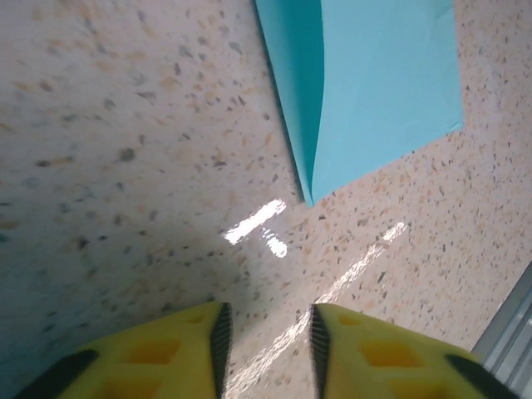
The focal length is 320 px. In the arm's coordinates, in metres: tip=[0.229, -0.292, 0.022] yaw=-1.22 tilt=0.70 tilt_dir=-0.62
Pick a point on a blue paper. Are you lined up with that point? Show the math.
Blue paper: at (366, 75)
Spot straight below the gripper: (250, 304)
Error right in the picture ≈ 0.048 m
Error up in the picture ≈ 0.077 m
Picture right, in the arm's axes = (cos(yaw), sin(yaw)) = (cos(-1.22), sin(-1.22)) = (0.344, -0.939)
Picture up, in the arm's axes = (-sin(yaw), cos(yaw)) = (0.939, 0.344)
Move = error right · picture right + error up · picture up = 0.048 · (0.344, -0.939) + 0.077 · (0.939, 0.344) = (0.089, -0.019) m
New position = tip + move = (0.229, -0.292) + (0.089, -0.019) = (0.318, -0.311) m
Length of the move = √(0.089² + (-0.019)²) = 0.091 m
Lined up (within 0.02 m)? 0.091 ≥ 0.02, so no
